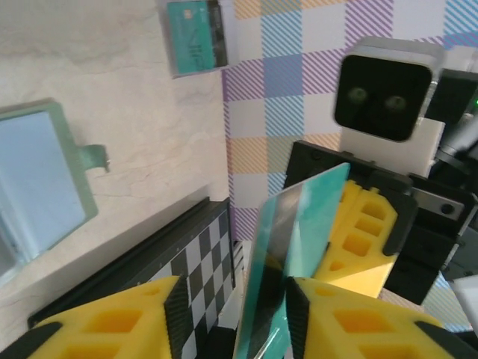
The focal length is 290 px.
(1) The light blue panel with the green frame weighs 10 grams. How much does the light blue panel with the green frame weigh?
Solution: 10 grams
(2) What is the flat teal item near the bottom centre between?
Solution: It is between the yellow gripper fingers at the bottom edge of the photo.
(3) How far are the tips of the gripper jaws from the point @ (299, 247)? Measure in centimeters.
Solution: Distance from the claw tips to the point @ (299, 247) is estimated at 2.4 cm.
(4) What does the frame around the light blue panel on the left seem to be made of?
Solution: Green plastic
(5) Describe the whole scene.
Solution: A gripper with yellow and black fingers reaches in from the bottom, with a flat teal item between its fingers. Another black and yellow mechanical device is on the right, over a colourful checked covering. A pale surface on the left holds a light blue panel with a green frame, and a black-and-white checkered object sits near the bottom.
